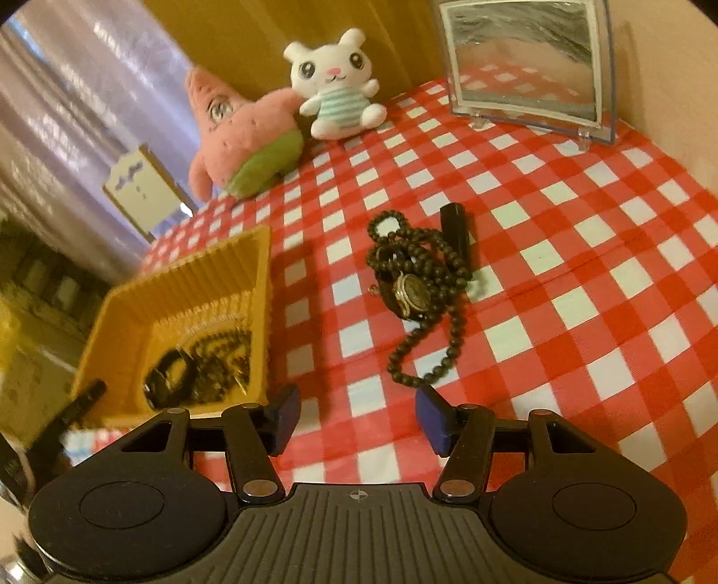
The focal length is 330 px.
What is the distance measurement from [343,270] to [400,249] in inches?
2.80

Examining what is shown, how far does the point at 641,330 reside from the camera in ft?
0.54

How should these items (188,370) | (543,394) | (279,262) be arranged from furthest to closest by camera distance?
(279,262)
(188,370)
(543,394)

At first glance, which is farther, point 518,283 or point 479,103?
point 479,103

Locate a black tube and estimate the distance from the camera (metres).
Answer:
[456,227], 0.267 metres

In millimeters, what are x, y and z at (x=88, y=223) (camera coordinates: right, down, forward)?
(-1528, -488, 1402)

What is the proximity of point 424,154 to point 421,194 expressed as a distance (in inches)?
3.05

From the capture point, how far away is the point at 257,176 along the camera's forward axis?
0.48 metres

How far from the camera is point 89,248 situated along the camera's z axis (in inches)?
60.56

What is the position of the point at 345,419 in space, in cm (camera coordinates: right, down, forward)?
(-0.9, 8.1, 24.0)

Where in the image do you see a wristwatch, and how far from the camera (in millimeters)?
(413,292), 242 millimeters

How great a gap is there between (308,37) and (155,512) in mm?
597

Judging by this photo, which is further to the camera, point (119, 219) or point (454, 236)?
point (119, 219)

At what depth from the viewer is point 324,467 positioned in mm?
225

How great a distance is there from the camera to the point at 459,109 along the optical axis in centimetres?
36.4

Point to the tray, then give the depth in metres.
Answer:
[180,288], 0.381 metres

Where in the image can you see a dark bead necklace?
(420, 360)

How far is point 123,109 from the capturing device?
3.349 ft

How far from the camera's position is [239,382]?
299 millimetres

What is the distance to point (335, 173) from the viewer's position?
1.448 ft

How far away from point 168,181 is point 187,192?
12.1cm
